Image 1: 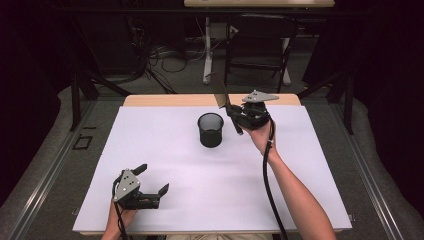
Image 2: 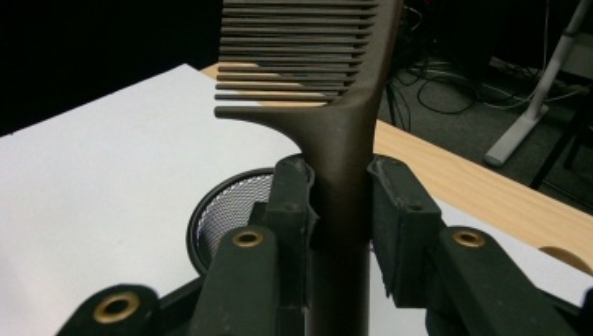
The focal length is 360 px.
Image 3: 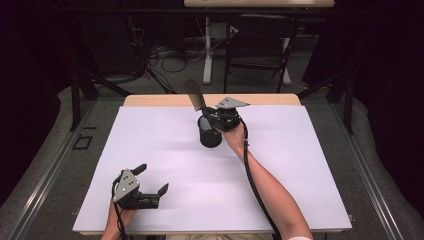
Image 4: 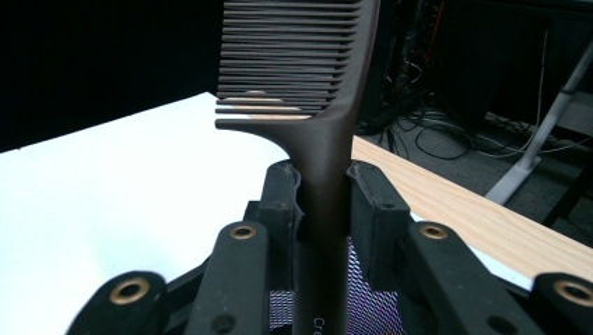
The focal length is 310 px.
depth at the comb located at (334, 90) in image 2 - 10.0cm
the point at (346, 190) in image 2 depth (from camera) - 9.6cm
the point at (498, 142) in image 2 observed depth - 132.8cm
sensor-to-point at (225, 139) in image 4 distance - 37.9cm
